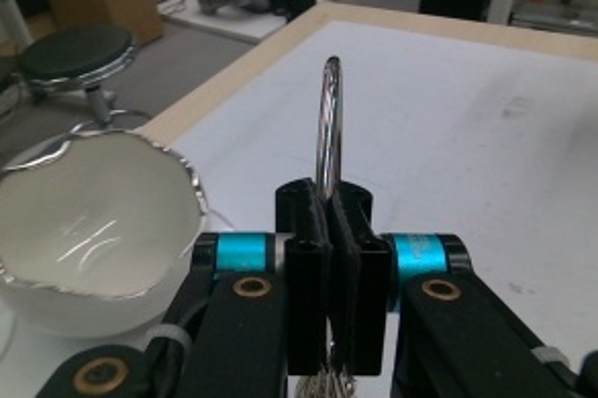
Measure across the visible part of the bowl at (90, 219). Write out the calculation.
Actual span ~ 12.9 cm
Edges: (91, 133), (91, 335)
Apparent span = 335 - 133 = 202 px
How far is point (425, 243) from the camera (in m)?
0.08
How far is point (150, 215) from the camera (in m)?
0.32
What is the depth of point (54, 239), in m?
0.29
